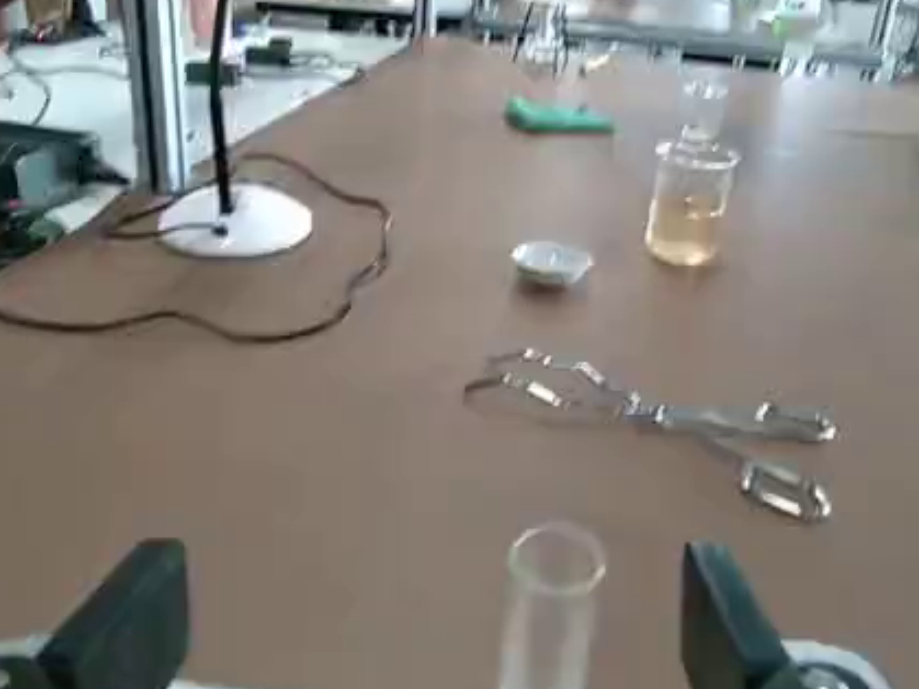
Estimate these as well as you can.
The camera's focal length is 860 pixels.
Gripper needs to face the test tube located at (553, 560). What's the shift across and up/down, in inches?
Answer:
right: 0.8 inches; down: 0.2 inches
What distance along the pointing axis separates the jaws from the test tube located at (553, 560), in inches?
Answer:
around 0.3 inches
